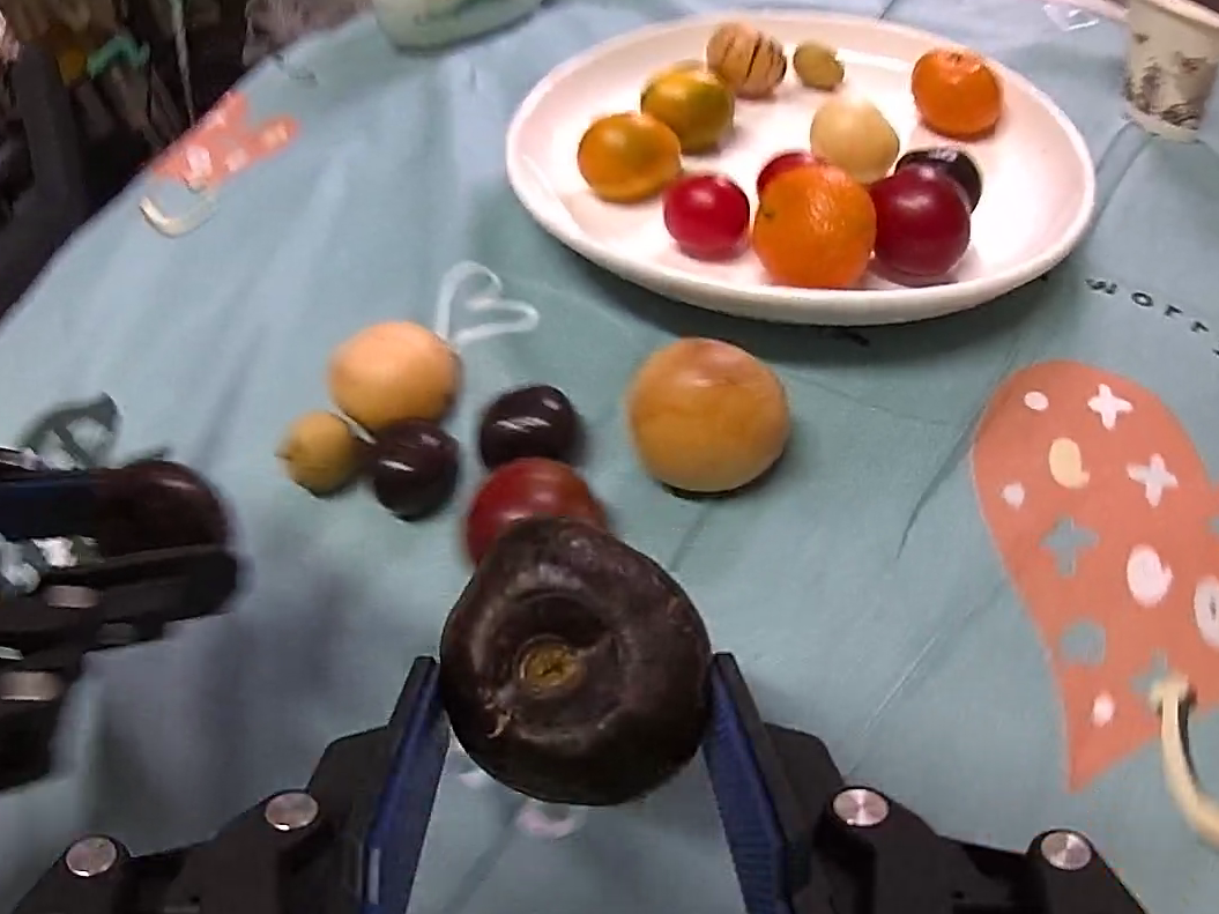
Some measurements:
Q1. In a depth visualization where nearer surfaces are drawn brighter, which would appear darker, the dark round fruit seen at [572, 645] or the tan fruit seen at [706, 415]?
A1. The tan fruit.

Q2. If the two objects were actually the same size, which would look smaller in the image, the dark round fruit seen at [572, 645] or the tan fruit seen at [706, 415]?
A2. The tan fruit.

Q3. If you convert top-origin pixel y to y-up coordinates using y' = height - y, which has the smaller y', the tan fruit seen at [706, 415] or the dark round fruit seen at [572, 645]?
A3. The dark round fruit.

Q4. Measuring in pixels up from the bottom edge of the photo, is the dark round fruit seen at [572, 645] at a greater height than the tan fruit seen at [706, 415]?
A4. No.

